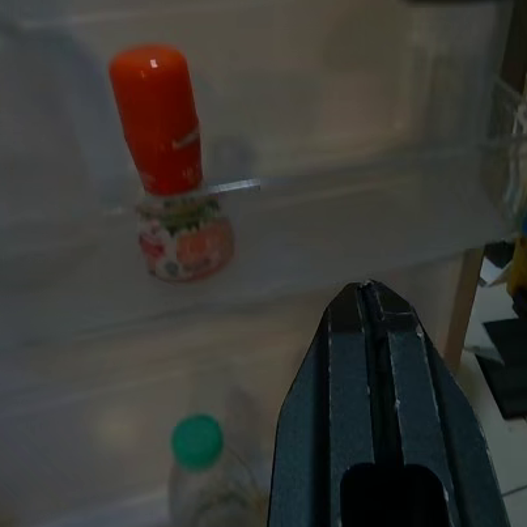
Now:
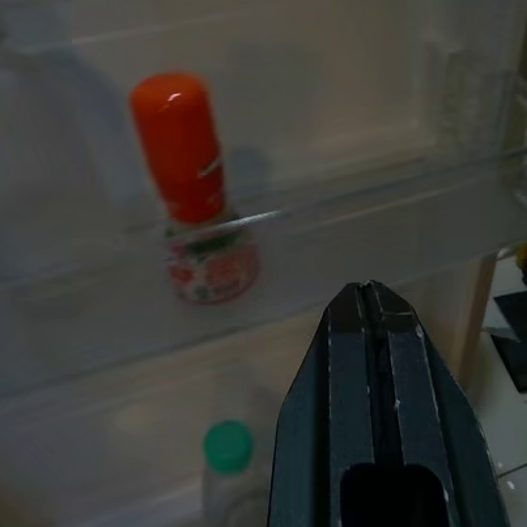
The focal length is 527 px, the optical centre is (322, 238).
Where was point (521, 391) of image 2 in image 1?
[506, 418]
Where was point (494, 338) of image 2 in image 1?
[480, 359]
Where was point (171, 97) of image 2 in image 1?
[150, 65]
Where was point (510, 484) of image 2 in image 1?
hidden
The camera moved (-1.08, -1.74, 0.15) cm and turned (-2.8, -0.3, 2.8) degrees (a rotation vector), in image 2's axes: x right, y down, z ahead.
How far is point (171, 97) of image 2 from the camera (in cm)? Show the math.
Same point in image 1: (150, 65)
Lens distortion: small
With the camera's turn undone = (150, 65) rotated by (2.8, 0.3, -2.8) degrees = (141, 45)
Parallax in y = 45 − 97 = -52 px
Pixels from centre = 45 − 238 = -193 px
Depth = (focal length × move down − pixels from centre × move ahead) / parallax = (527 × (-1.74) − (-193) × 0.15) / (-52) = (-916.98 − (-28.95)) / (-52) = -888.03 / (-52) = 17.1 cm
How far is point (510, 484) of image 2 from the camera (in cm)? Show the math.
Same point in image 1: hidden, so can't triangulate
Depth ≈ 80.6 cm
